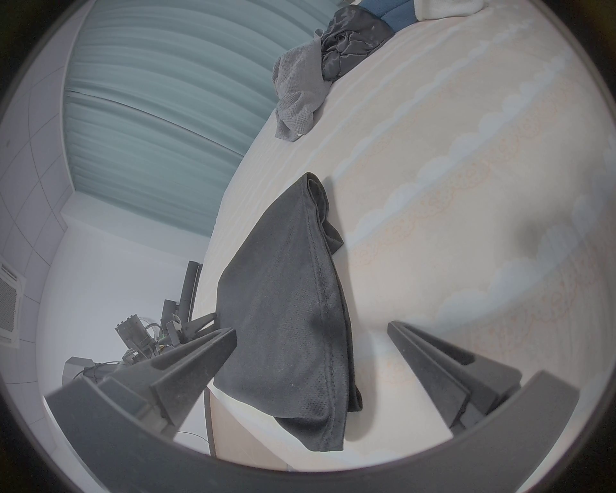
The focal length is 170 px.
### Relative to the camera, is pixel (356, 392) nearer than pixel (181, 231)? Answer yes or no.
yes

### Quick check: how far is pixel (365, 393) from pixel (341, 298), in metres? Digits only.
0.062

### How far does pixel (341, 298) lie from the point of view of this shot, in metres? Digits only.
0.108

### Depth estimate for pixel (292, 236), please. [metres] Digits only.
0.161

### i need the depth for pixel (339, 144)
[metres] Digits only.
0.173

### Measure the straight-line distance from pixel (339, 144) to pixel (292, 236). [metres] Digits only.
0.120

